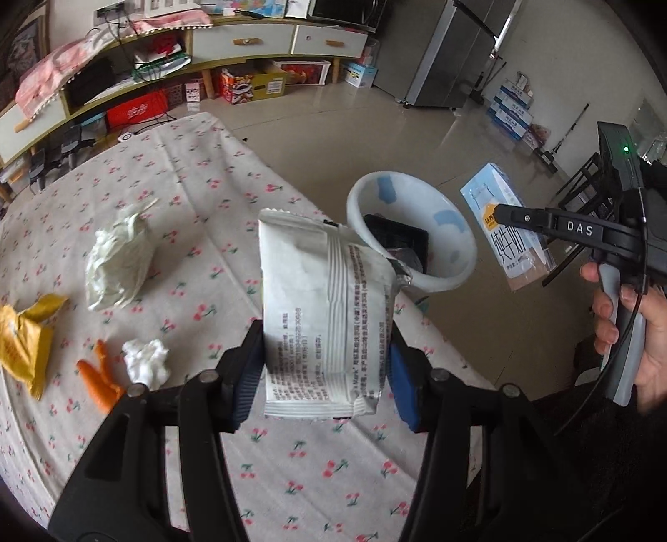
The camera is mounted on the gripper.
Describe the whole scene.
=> Indoors, a table covered with a cherry-patterned cloth has several crumpled items on it, and a black gripper in the foreground holds a white packet. Beside the table is a round white container with blue patches, and a hand at the right holds a second gripper with another packet. Low drawers, boxes and a large grey appliance stand in the background on a shiny floor.
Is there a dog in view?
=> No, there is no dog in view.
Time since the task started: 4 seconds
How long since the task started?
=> It has been 4 seconds since the task started.
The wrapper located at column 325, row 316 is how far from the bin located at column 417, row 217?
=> 349 mm
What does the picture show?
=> A black gripper holds a white printed packet over a table with crumpled items on it, while a hand at the right holds another gripper gripping a light blue and white packet.
